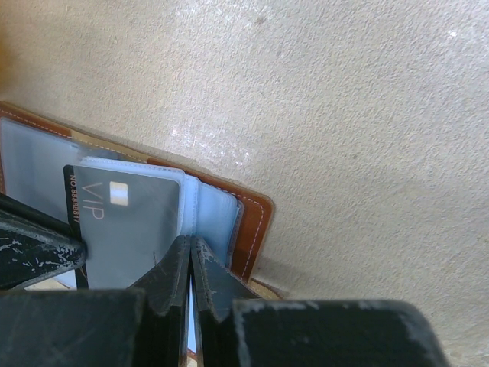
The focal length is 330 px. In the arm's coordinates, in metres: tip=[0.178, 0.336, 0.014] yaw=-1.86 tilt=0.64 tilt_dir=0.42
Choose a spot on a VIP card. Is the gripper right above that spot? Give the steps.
VIP card: pixel (125, 218)
Spot straight below the gripper: (200, 238)
Gap right in the image ≈ -0.031 m
Gap up in the image ≈ 0.011 m
Image right, in the arm's axes = (cos(yaw), sin(yaw)) = (cos(-1.86), sin(-1.86)) = (-0.285, -0.958)
Image up, in the arm's axes = (-sin(yaw), cos(yaw)) = (0.958, -0.285)
Move = gap right × image right + gap up × image up = -0.031 × (-0.285, -0.958) + 0.011 × (0.958, -0.285) = (0.019, 0.027) m
Target = tip + move = (0.178, 0.336) + (0.019, 0.027) = (0.197, 0.363) m
Length of the move = √(0.019² + 0.027²) = 0.033 m
Lined up (within 0.02 m)? 0.033 ≥ 0.02, so no
